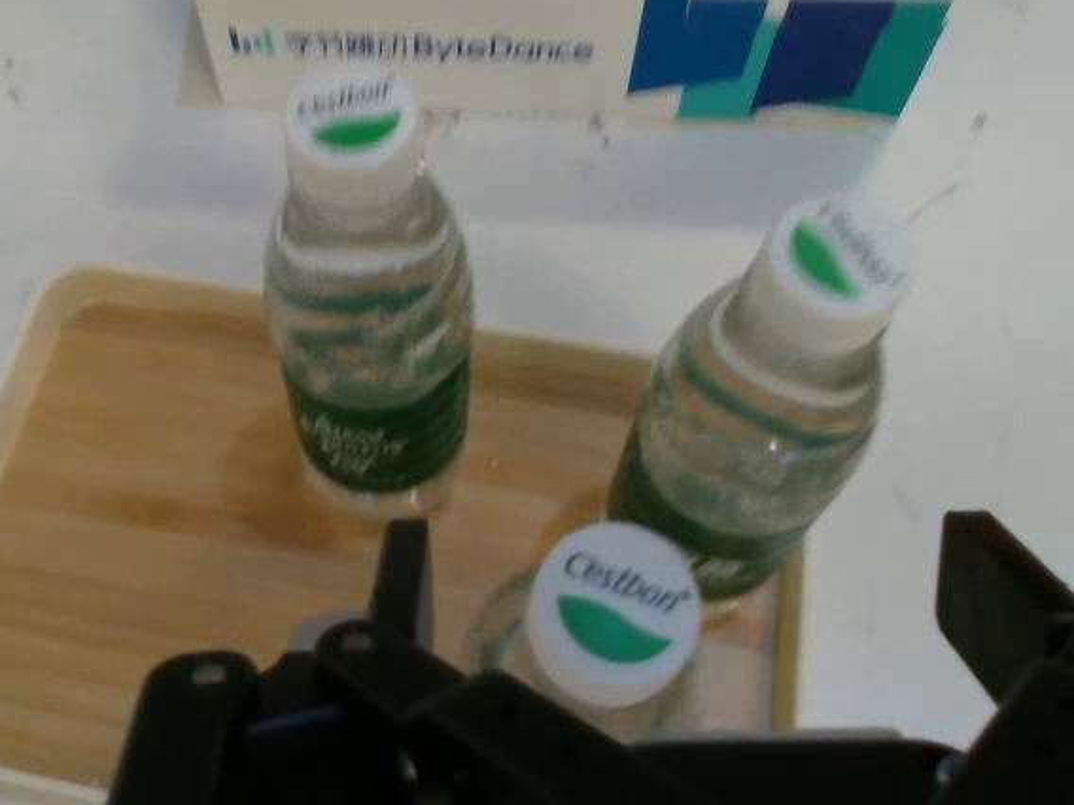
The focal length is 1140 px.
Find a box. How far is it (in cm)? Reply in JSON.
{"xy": [744, 10], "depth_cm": 44.9}
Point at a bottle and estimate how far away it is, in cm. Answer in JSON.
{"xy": [365, 284], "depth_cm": 29.1}
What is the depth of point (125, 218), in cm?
48.5
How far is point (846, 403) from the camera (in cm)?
27.5
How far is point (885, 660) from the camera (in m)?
0.394
